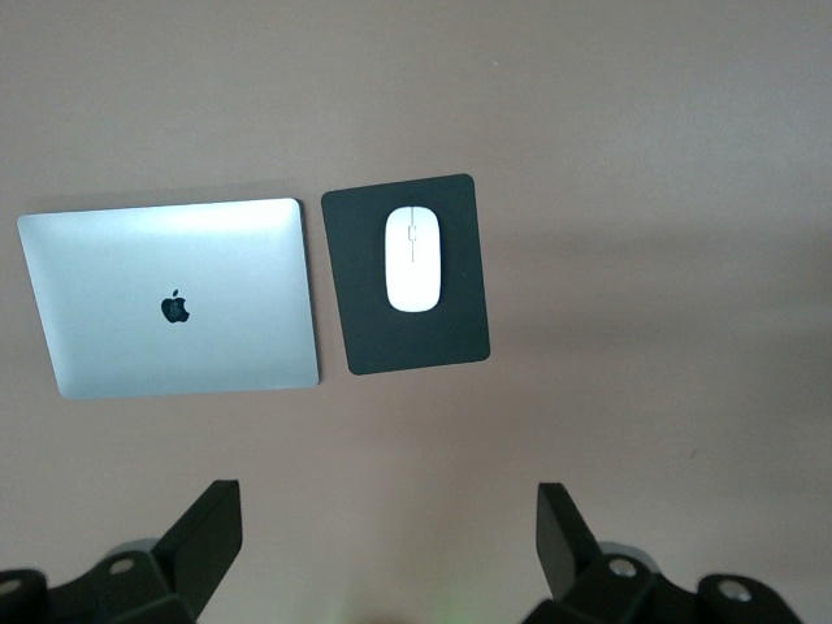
Which of the two gets the larger horizontal pixel coordinate, the silver laptop or the mouse?
the mouse

If a gripper carried one of them right in front of its camera, which would leave less of the scene visible, the silver laptop or the mouse?
the silver laptop

If the picture were rotated 90 degrees to the right, would the mouse sit above or below the silver laptop?
below

